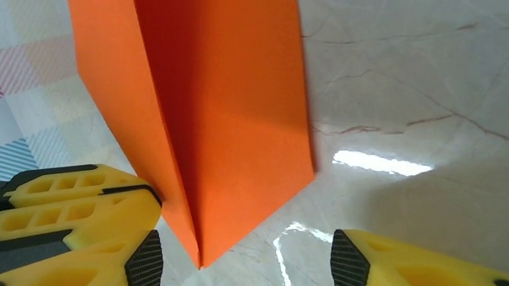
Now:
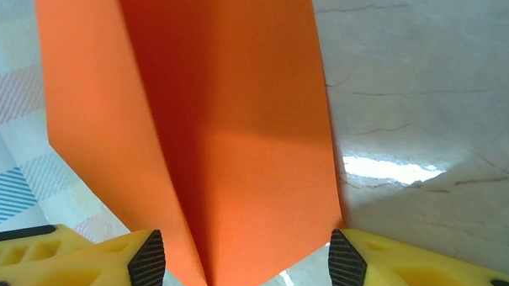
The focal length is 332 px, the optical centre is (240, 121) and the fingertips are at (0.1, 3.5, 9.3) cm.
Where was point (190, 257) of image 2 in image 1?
[183, 212]
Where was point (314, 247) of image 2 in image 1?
[289, 196]
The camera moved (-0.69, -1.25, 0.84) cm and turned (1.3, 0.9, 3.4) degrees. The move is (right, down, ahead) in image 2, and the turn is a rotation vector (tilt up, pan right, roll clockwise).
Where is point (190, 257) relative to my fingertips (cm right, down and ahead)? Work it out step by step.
Same point in image 1: (183, 212)
Lens distortion: small
With the camera's turn undone = (183, 212) rotated by (-1.3, -0.9, -3.4) degrees = (183, 224)
Shift in y = 224 − 257 = -33 px
Pixels from centre = 224 − 121 = 103 px
Depth = (focal length × move down − pixels from centre × move ahead) / shift = (332 × (-1.25) − 103 × 0.84) / (-33) = (-415 − 86.52) / (-33) = -501.52 / (-33) = 15.2 cm
Right of the camera = (x − centre x) × depth / focal length = (190 − 240) × 15.2 / 332 = -2.3 cm
Down from the camera = (y − centre y) × depth / focal length = (257 − 121) × 15.2 / 332 = 6.2 cm
From the fingertips = (right, down, depth) − fingertips = (-2.3, 6.2, 15.2) − (0.1, 3.5, 9.3) = (-2.4, 2.7, 5.9) cm
Would the fingertips close on that exact spot? no
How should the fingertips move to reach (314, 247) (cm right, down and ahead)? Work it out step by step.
Same point in image 1: (289, 196)
Lens distortion: small
With the camera's turn undone = (289, 196) rotated by (-1.3, -0.9, -3.4) degrees = (289, 201)
Shift in y = 201 − 247 = -46 px
Pixels from centre = 201 − 121 = 80 px
Depth = (focal length × move down − pixels from centre × move ahead) / shift = (332 × (-1.25) − 80 × 0.84) / (-46) = (-415 − 67.2) / (-46) = -482.2 / (-46) = 10.5 cm
Right of the camera = (x − centre x) × depth / focal length = (314 − 240) × 10.5 / 332 = 2.3 cm
Down from the camera = (y − centre y) × depth / focal length = (247 − 121) × 10.5 / 332 = 4.0 cm
From the fingertips = (right, down, depth) − fingertips = (2.3, 4.0, 10.5) − (0.1, 3.5, 9.3) = (2.2, 0.5, 1.2) cm
Would the fingertips close on that exact spot? maybe
